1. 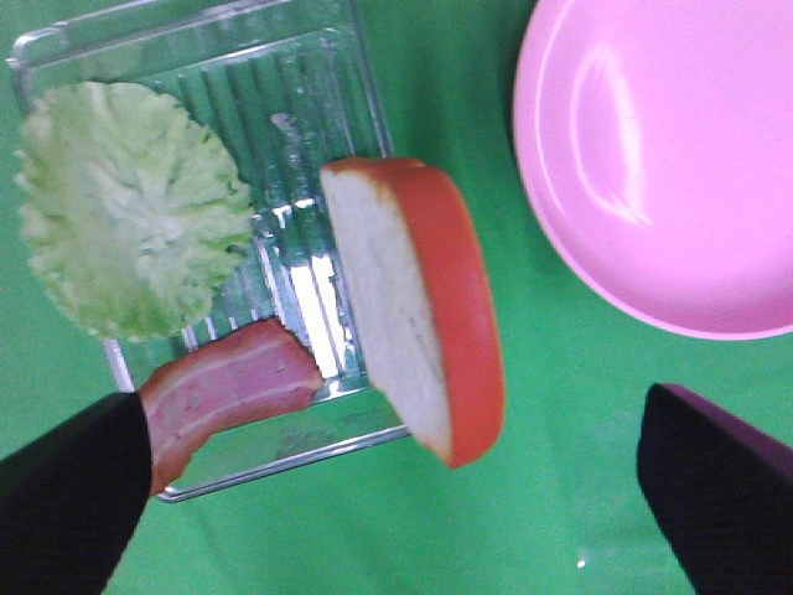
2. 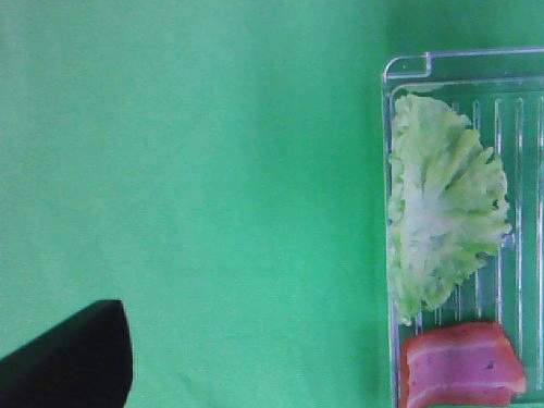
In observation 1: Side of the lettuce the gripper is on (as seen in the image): right
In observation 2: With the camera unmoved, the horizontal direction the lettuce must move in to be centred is left.
